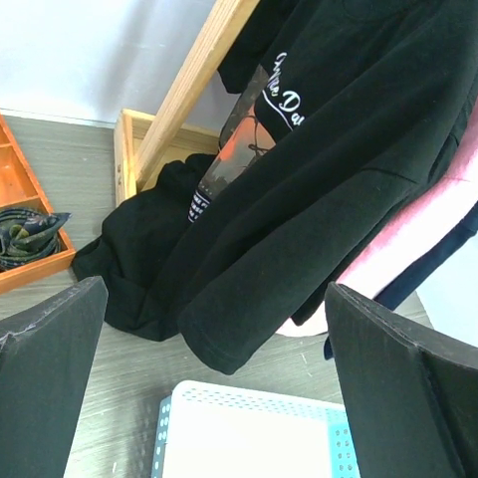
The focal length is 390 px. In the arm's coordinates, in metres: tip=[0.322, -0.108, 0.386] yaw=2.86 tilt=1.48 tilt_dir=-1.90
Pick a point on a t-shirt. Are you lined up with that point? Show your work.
T-shirt: pixel (362, 107)
Spot straight below the gripper: (64, 422)
Error right in the picture ≈ 0.097 m
Error up in the picture ≈ 0.144 m
Picture right, in the arm's axes = (cos(yaw), sin(yaw)) = (cos(2.86), sin(2.86)) = (-0.961, 0.278)
Picture up, in the arm's axes = (-sin(yaw), cos(yaw)) = (-0.278, -0.961)
Move = error right × picture right + error up × picture up = 0.097 × (-0.961, 0.278) + 0.144 × (-0.278, -0.961) = (-0.133, -0.111) m
New position = tip + move = (0.322, -0.108) + (-0.133, -0.111) = (0.189, -0.219) m
Length of the move = √((-0.133)² + (-0.111)²) = 0.173 m
Lined up (within 0.02 m)? 0.173 ≥ 0.02, so no
